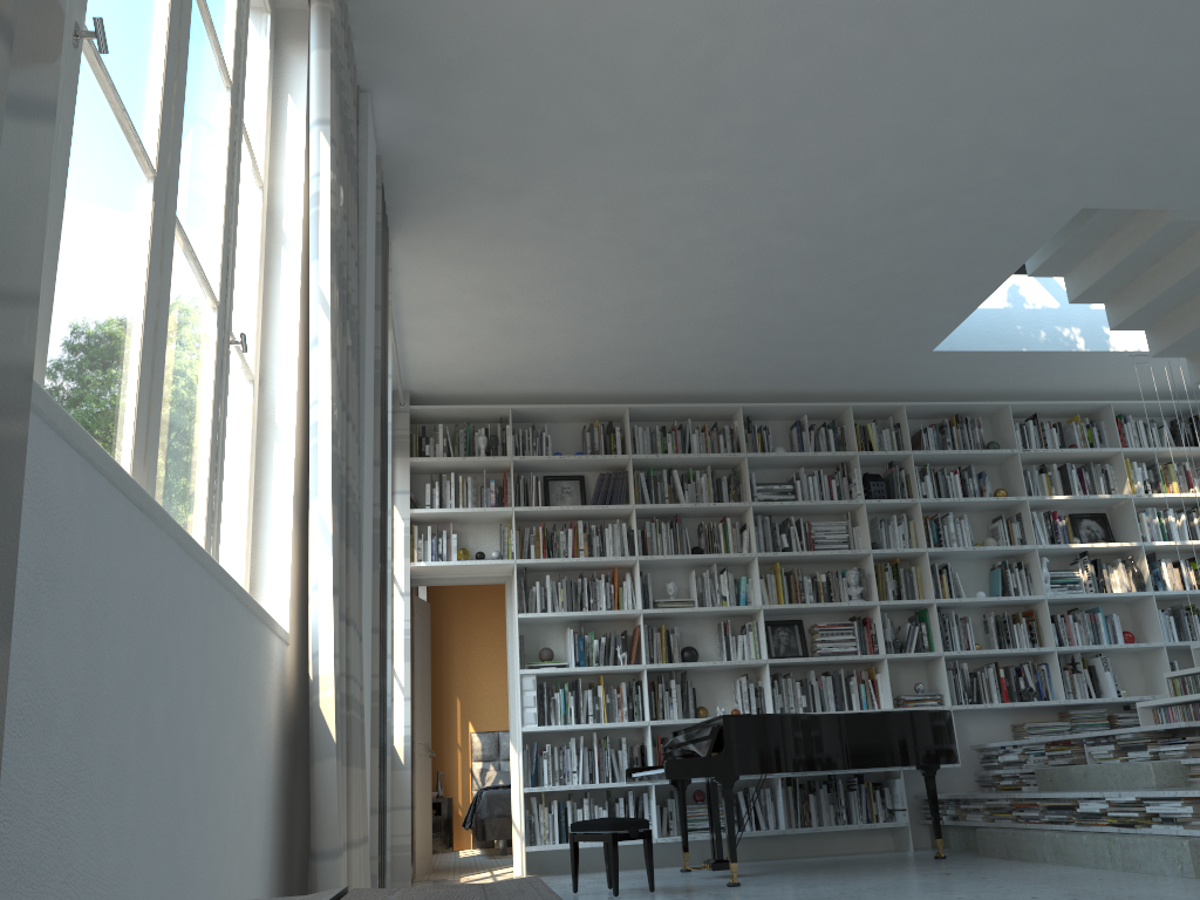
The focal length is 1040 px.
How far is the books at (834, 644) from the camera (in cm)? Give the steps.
Endpoints: (810, 644), (857, 643)
Physical size ≈ 33.0 cm
Apparent size = √((857 - 810)² + (644 - 643)²) = 47 px
Depth = focal length · physical size / apparent size = 1040 · 33.0 / 47 = 730.2 cm
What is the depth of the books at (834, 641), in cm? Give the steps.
Endpoints: (811, 641), (856, 641)
Physical size ≈ 31.8 cm
Apparent size = 856 - 811 = 45 px
Depth = focal length · physical size / apparent size = 1040 · 31.8 / 45 = 734.9 cm
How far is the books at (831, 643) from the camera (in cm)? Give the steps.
Endpoints: (812, 644), (856, 642)
Physical size ≈ 31.6 cm
Apparent size = √((856 - 812)² + (644 - 642)²) = 44 px
Depth = focal length · physical size / apparent size = 1040 · 31.6 / 44 = 746.9 cm
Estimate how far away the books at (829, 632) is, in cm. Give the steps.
Endpoints: (809, 632), (854, 631)
Physical size ≈ 31.8 cm
Apparent size = √((854 - 809)² + (632 - 631)²) = 45 px
Depth = focal length · physical size / apparent size = 1040 · 31.8 / 45 = 734.9 cm
